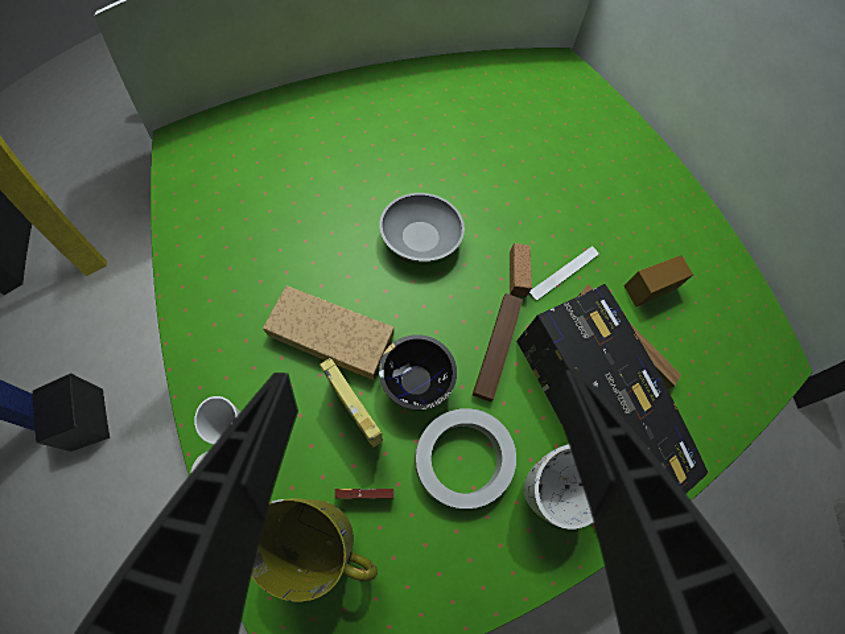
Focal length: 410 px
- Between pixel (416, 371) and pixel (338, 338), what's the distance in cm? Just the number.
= 9.6
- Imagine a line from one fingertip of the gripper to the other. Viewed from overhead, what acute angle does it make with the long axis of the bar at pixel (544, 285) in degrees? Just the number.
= 36
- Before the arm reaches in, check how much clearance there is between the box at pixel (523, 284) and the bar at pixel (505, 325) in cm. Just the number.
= 0.7
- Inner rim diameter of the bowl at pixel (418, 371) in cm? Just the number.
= 7.3
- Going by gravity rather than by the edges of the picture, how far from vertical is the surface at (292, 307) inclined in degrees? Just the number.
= 90
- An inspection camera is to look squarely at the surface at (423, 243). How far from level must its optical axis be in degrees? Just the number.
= 89
